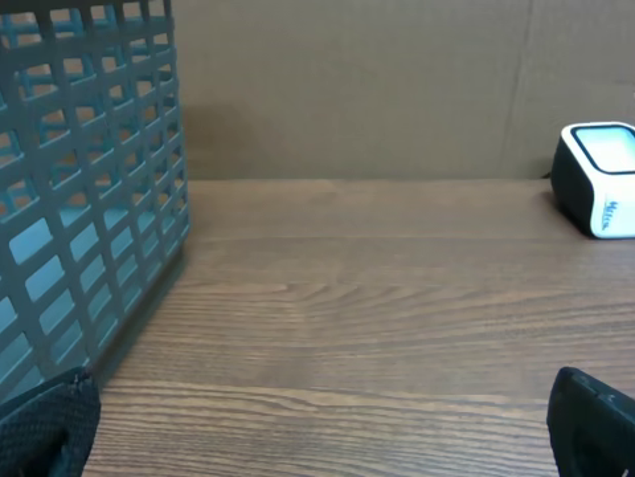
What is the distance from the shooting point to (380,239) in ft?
1.553

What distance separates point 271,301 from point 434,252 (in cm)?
17.6

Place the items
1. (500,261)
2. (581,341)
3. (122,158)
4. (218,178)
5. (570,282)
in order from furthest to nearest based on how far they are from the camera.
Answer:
(218,178), (500,261), (570,282), (581,341), (122,158)

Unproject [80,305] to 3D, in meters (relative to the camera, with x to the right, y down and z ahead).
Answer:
(-0.141, 0.040, 0.254)

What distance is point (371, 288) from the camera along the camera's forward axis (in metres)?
0.398

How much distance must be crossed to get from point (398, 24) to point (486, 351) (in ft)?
1.311

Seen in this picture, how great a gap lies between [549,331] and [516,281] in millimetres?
67

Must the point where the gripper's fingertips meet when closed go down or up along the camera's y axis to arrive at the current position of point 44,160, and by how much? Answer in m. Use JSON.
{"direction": "up", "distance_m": 0.073}

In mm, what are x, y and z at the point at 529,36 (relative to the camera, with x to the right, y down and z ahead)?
(254, -241, 511)

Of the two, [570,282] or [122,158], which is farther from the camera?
[570,282]

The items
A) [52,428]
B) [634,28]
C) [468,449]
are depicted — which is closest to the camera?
[52,428]

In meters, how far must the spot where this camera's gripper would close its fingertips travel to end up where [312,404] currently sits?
0.211

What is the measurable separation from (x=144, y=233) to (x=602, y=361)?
0.353m

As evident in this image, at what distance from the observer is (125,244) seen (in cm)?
30.1

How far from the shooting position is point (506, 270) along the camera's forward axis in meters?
0.411

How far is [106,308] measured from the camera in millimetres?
284

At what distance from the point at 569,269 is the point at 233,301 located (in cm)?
31.9

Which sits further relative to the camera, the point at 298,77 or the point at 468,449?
the point at 298,77

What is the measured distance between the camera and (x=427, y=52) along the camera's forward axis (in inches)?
21.02

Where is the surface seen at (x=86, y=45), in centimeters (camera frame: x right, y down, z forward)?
(-12.9, -10.8, 23.8)

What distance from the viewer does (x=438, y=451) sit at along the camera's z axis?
0.844 ft

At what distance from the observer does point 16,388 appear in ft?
0.686

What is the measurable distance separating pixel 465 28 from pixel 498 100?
0.324 feet

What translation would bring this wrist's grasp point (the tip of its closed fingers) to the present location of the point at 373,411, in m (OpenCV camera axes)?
(0.039, 0.080, 0.189)

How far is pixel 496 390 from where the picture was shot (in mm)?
293

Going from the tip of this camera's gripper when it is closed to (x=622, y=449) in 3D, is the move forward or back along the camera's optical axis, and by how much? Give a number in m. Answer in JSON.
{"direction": "back", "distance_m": 0.028}

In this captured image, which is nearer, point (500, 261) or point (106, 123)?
point (106, 123)
